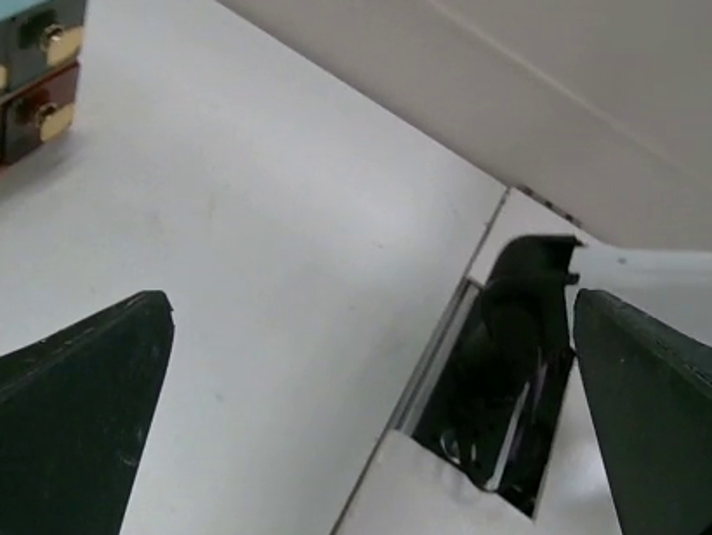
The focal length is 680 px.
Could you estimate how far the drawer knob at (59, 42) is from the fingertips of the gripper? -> 447 millimetres
